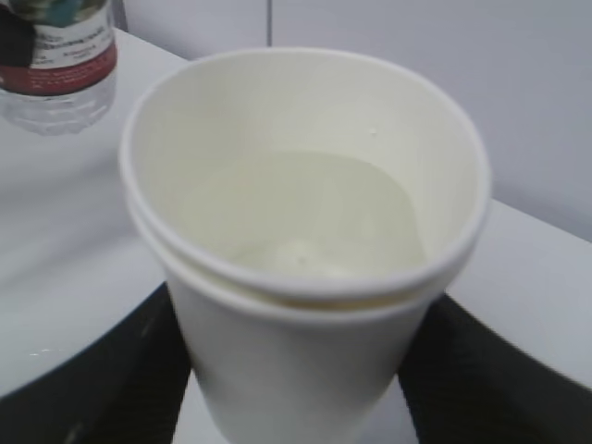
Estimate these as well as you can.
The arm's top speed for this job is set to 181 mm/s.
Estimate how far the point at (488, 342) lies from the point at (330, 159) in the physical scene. 2.4 in
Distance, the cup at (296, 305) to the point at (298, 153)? 2.5 in
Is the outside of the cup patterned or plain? Plain
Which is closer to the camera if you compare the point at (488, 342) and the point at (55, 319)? the point at (488, 342)
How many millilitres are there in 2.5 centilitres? 25 millilitres
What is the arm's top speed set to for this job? 181 mm/s
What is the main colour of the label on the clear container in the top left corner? Red
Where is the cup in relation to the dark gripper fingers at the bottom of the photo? The cup is between the two dark gripper fingers.
